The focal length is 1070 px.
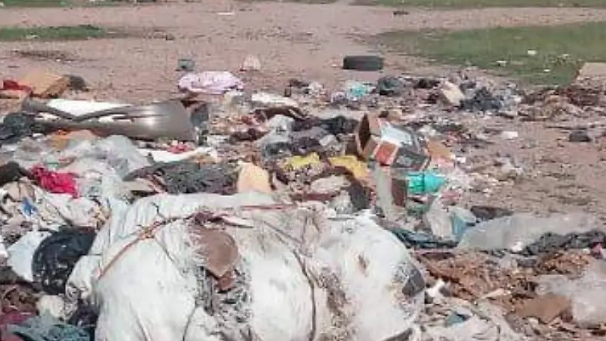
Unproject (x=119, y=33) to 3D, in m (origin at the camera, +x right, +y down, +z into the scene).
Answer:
(-3.51, -2.62, 20.27)

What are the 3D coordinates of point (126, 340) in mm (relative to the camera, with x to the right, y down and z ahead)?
(-741, 714, 4404)

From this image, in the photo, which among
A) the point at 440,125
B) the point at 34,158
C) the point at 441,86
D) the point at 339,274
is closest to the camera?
the point at 339,274

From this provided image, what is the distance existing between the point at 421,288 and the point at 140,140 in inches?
183

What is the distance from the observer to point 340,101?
12243 millimetres

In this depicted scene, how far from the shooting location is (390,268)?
4.72 metres

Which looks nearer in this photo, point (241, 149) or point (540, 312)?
point (540, 312)

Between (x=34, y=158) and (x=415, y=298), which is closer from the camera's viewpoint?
(x=415, y=298)

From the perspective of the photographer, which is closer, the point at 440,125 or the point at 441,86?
the point at 440,125

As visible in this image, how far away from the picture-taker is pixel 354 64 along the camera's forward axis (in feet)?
50.6

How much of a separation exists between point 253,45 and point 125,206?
13.4 meters

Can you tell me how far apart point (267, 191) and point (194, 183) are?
60cm

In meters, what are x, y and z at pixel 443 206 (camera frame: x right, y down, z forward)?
(0.95, 0.25, 7.36)

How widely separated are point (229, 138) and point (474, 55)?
27.2 ft

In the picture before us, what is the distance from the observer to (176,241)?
449cm

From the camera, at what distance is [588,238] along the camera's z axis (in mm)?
6527

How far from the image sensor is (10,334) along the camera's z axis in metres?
4.63

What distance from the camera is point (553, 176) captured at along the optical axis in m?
8.93

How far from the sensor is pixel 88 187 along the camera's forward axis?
7.05 meters

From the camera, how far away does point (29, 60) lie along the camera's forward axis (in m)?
15.5

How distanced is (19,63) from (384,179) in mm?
9127

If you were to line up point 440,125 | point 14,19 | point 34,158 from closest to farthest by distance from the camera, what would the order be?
point 34,158
point 440,125
point 14,19

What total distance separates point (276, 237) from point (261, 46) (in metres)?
14.0
